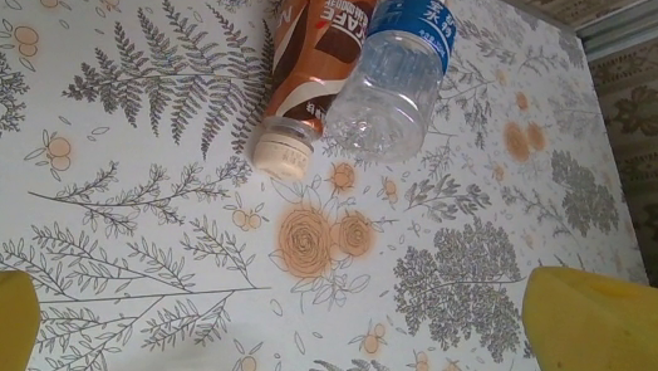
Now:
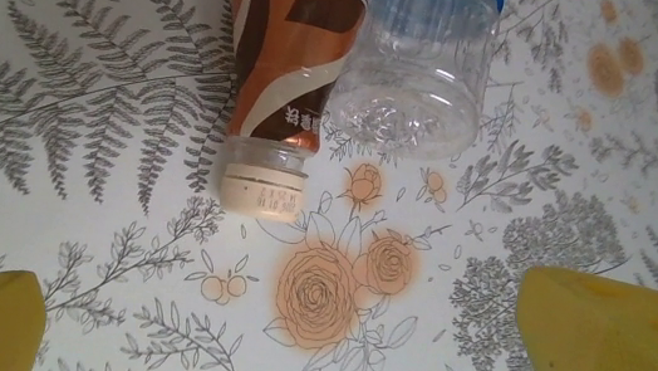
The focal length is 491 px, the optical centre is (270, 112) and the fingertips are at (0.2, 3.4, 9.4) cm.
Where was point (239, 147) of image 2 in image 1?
[271, 125]
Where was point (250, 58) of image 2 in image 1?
[287, 69]
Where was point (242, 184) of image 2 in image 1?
[274, 145]
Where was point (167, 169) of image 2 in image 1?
[220, 134]
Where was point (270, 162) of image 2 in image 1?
[293, 134]
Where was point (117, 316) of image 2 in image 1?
[179, 219]
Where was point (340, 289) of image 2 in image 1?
[321, 242]
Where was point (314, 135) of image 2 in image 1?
[321, 123]
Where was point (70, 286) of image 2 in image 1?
[154, 192]
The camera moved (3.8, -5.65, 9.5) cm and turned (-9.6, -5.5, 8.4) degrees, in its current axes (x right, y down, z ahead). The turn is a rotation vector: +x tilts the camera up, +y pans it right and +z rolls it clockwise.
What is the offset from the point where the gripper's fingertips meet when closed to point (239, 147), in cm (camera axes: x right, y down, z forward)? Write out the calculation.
Match in image 1: (271, 125)
Lens distortion: small
Corrected for the turn = (271, 125) rotated by (9.6, 5.5, -8.4) degrees = (314, 39)
Shift in y = 39 - 147 = -108 px
Pixels from centre = 39 - 112 = -73 px
Depth = (focal length * move down - pixels from centre * move ahead) / shift = (491 * (-5.65) - (-73) * 9.5) / (-108) = (-2774.15 - (-693.5)) / (-108) = -2080.65 / (-108) = 19.3 cm
Right of the camera = (x - centre x) * depth / focal length = (239 - 270) * 19.3 / 491 = -1.2 cm
Down from the camera = (y - centre y) * depth / focal length = (147 - 112) * 19.3 / 491 = 1.4 cm
Offset = (right, down, depth) - fingertips = (-1.2, 1.4, 19.3) - (0.2, 3.4, 9.4) = (-1.4, -2.0, 9.9) cm
Would closing now pinch that exact spot? no
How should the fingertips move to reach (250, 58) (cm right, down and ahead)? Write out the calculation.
Match in image 1: (287, 69)
Lens distortion: small
Corrected for the turn = (287, 69) rotated by (9.6, 5.5, -8.4) degrees = (323, -22)
Shift in y = -22 - 58 = -80 px
Pixels from centre = -22 - 112 = -134 px
Depth = (focal length * move down - pixels from centre * move ahead) / shift = (491 * (-5.65) - (-134) * 9.5) / (-80) = (-2774.15 - (-1273)) / (-80) = -1501.15 / (-80) = 18.8 cm
Right of the camera = (x - centre x) * depth / focal length = (250 - 270) * 18.8 / 491 = -0.8 cm
Down from the camera = (y - centre y) * depth / focal length = (58 - 112) * 18.8 / 491 = -2.1 cm
Offset = (right, down, depth) - fingertips = (-0.8, -2.1, 18.8) - (0.2, 3.4, 9.4) = (-1.0, -5.5, 9.4) cm
Would closing now pinch that exact spot? no
